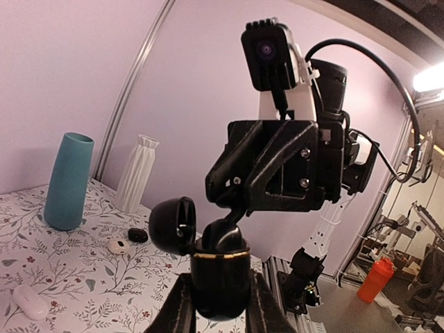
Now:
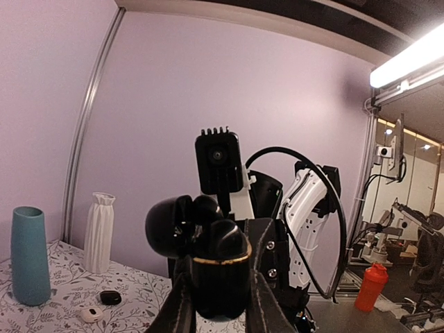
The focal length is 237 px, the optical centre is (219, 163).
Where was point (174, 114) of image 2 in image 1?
[227, 76]
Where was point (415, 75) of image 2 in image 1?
out of view
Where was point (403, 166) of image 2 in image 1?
[429, 169]
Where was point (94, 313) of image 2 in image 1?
[122, 245]
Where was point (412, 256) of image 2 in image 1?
[413, 273]
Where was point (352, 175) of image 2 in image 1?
[379, 169]
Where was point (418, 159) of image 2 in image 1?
[441, 178]
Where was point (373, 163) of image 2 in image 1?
[401, 162]
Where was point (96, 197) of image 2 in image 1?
[141, 138]
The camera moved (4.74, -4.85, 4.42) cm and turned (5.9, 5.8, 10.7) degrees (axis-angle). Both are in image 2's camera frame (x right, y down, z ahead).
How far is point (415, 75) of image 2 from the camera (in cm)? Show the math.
In image 1: out of view, so can't triangulate
Estimated depth ≈ 44.7 cm
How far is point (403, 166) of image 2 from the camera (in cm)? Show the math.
In image 1: (429, 169)
Lens distortion: too large to triangulate
Estimated depth ≈ 54.6 cm
